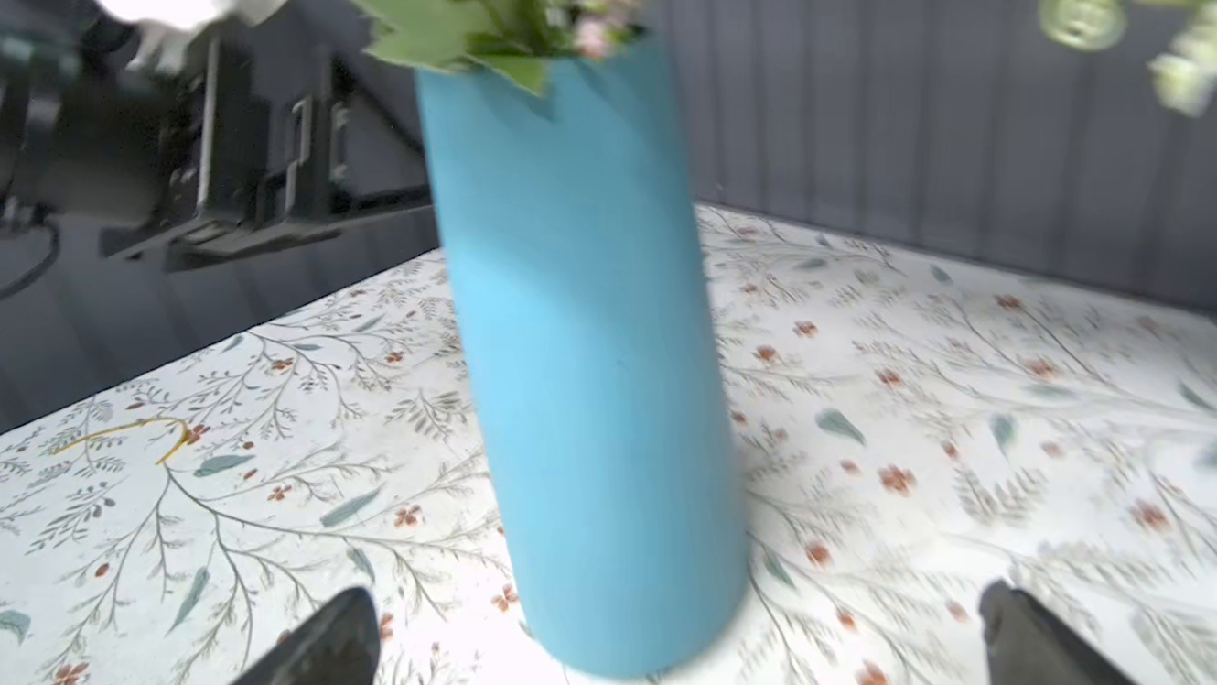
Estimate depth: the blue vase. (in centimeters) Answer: Depth: 16.1 cm.
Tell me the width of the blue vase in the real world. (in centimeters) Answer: Close to 7.9 cm.
